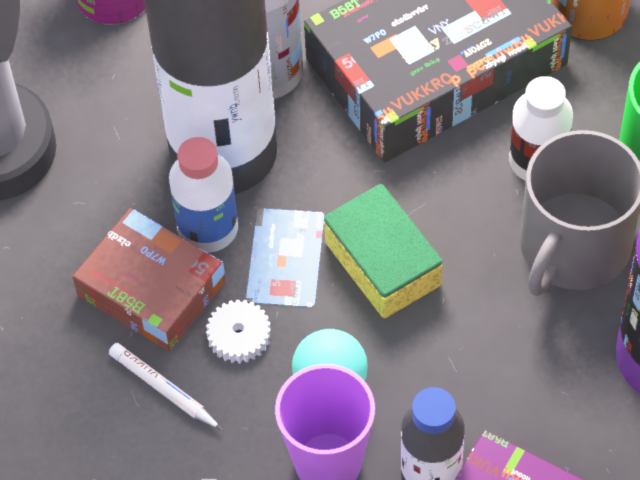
How far back from the lens is the gear near [243, 340] (metres)? No need to be exact. Number only.
1.6
How far does the camera sit from the sponge near [383, 250] (metres)? No need to be exact. Number only.
1.6
How far back from the lens is the spot at pixel [334, 60] (metres)? No need to be exact. Number only.
1.7
How far from the camera would you say the mug near [584, 197] is (metres)? No need to be exact. Number only.
1.7
What depth does the camera see the box near [149, 278] at (metres)? No need to be exact. Number only.
1.6
Tell me how far it is between the mug near [584, 197] and the box near [149, 278]. [metres] No need to be exact. Number only.
0.4
